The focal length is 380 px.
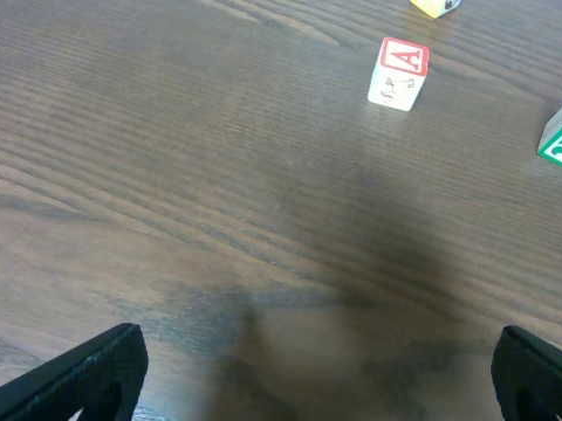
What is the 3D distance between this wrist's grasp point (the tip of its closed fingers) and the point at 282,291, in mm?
93

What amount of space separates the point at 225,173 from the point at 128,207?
0.05m

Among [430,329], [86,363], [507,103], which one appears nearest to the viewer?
[86,363]

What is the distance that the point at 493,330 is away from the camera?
7.13 inches

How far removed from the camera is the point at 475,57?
0.28 m

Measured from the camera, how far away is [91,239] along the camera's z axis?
19.6 centimetres

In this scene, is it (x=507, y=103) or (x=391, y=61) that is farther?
(x=507, y=103)

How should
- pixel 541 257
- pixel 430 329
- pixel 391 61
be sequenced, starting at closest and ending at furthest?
pixel 430 329 < pixel 541 257 < pixel 391 61

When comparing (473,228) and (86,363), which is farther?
(473,228)

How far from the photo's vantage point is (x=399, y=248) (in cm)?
20.0

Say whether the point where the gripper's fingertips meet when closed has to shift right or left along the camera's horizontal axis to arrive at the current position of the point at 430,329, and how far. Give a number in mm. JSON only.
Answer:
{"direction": "right", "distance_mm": 65}

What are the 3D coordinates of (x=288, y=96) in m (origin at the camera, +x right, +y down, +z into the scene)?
(0.005, -0.074, 0.249)

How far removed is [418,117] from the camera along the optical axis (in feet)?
0.81

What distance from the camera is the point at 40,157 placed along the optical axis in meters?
0.22

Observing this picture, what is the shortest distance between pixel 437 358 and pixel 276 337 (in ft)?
0.25

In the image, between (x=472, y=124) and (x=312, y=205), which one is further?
(x=472, y=124)

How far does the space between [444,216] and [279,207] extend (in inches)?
3.73

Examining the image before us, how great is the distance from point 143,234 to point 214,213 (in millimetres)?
37

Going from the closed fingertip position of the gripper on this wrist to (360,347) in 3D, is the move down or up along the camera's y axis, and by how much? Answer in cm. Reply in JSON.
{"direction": "down", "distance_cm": 3.1}

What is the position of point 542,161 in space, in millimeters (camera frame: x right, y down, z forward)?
(173, -32, 235)

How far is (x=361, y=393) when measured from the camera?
16.6 centimetres

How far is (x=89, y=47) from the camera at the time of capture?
26.0cm

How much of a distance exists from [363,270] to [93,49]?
0.22 meters

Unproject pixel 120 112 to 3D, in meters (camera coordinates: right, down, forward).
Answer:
(-0.095, -0.058, 0.235)

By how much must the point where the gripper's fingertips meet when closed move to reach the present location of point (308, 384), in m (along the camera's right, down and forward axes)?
(0.004, 0.043, 0.073)

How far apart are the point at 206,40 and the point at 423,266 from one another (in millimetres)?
209

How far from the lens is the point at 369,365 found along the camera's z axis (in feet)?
0.56
